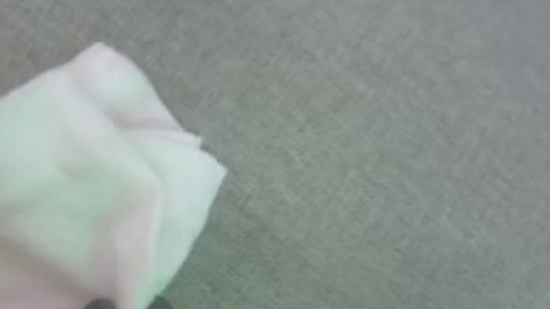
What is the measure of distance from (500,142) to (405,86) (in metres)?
0.04

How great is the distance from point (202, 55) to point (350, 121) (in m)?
0.05

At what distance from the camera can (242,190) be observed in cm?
15.5

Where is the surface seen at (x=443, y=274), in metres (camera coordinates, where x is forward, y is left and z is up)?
(0.191, -0.053, -0.040)

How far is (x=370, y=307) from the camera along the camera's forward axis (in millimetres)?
175

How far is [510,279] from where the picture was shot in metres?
0.21

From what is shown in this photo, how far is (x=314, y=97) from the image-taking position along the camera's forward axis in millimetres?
171

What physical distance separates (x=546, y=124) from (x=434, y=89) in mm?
48

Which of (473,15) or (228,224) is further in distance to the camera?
(473,15)

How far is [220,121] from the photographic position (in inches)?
6.05

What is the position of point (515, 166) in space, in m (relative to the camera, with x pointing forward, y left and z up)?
(0.212, -0.080, -0.005)

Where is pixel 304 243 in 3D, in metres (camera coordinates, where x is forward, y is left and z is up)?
(0.164, -0.009, -0.026)

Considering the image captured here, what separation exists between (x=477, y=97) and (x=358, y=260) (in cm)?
7.3

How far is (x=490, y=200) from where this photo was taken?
20.5 centimetres

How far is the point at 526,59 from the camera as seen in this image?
21.9 centimetres

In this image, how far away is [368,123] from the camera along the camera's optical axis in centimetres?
18.2

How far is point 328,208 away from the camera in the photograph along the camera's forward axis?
170 millimetres

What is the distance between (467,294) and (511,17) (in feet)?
0.32

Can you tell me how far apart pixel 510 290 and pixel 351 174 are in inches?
3.00
